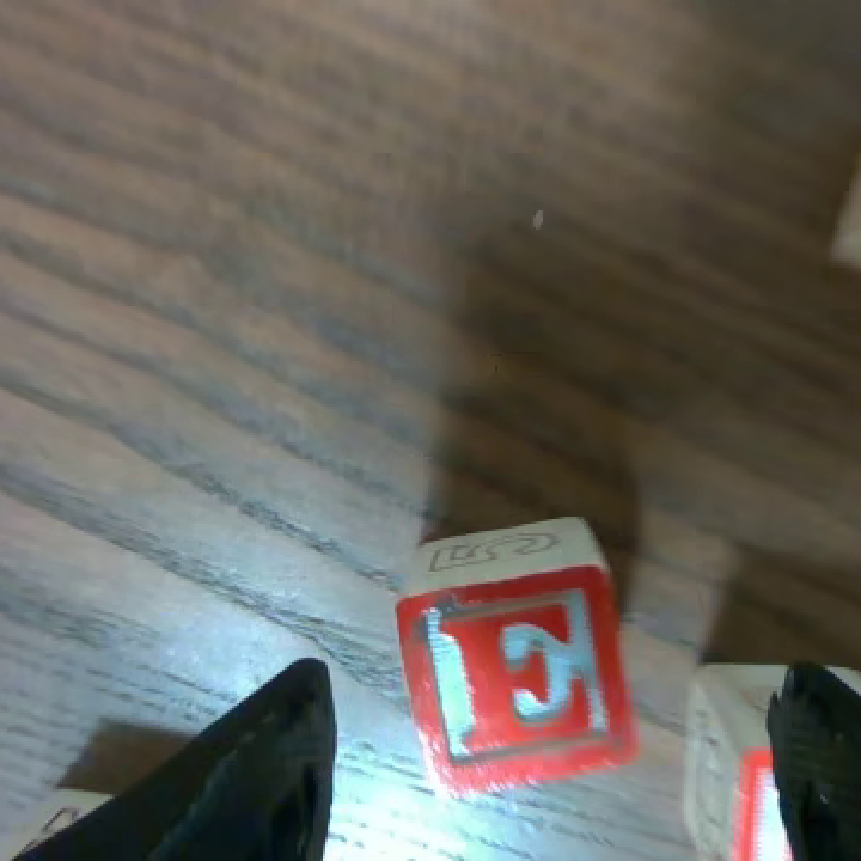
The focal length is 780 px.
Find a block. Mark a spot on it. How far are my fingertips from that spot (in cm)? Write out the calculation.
Where the fingertips would meet: at (541, 706), depth ≈ 9.5 cm
Block: at (508, 608), depth ≈ 10.6 cm
Ahead = object depth - fingertip depth = 10.6 - 9.5 = 1.1 cm
Right of the fingertips ≈ -0.5 cm
Down from the fingertips ≈ -1.0 cm
Straight-line distance = √(ahead² + right² + down²) = √(1.1² + (-0.5)² + (-1.0)²) = 1.6 cm
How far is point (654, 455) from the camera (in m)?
0.135
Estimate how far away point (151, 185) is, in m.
0.127
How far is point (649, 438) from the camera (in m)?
0.135
